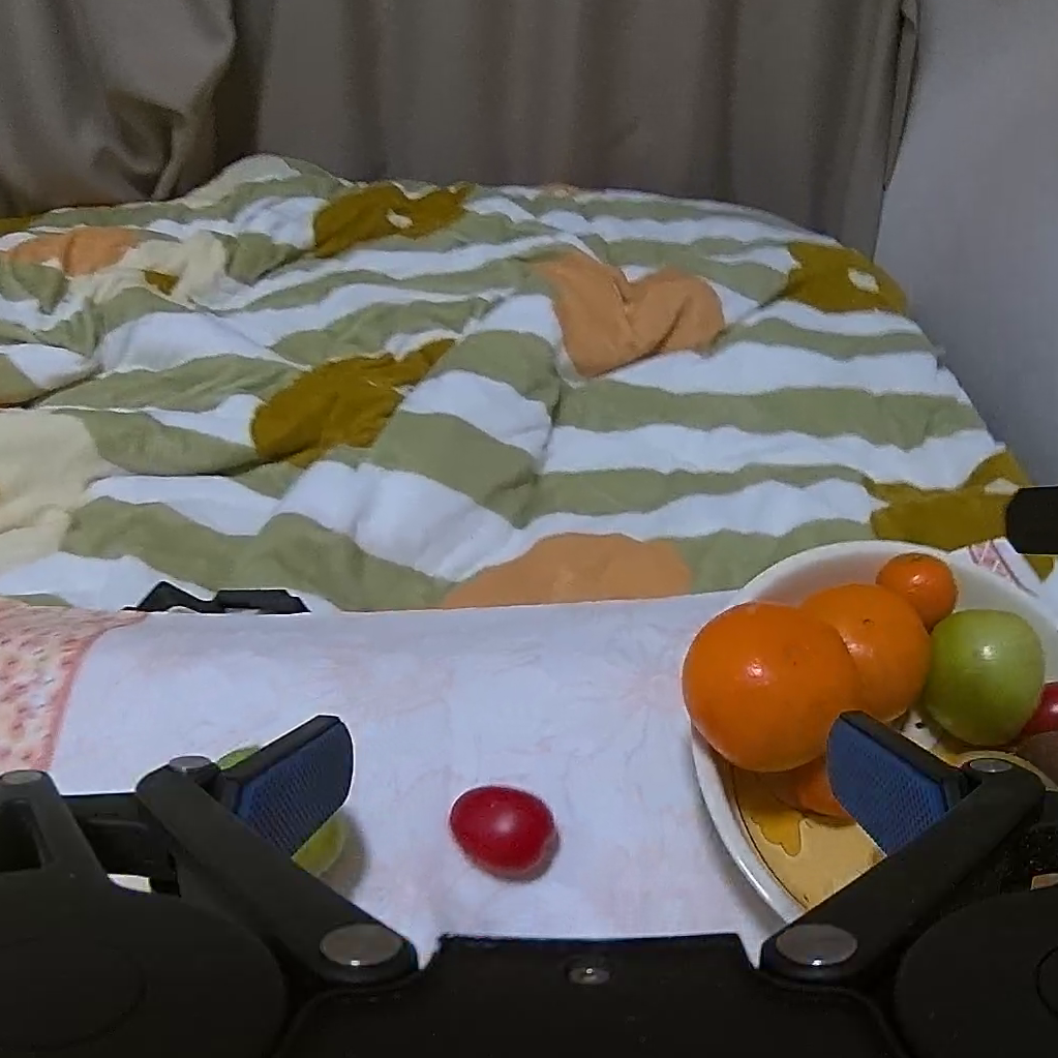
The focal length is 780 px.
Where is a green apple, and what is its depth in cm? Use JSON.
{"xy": [985, 678], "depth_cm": 27.3}
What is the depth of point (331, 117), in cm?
110.9
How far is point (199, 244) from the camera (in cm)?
88.4
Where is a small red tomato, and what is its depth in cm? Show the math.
Pixel: (502, 828)
Opposite edges: (449, 819), (552, 842)
Size in pixels = √((552 - 449)² + (842 - 819)²) = 106 px
Actual size ≈ 3.5 cm
Distance from the camera = focal length · actual size / size in pixels = 780 · 3.5 / 106 = 25.8 cm
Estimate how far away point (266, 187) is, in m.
1.01
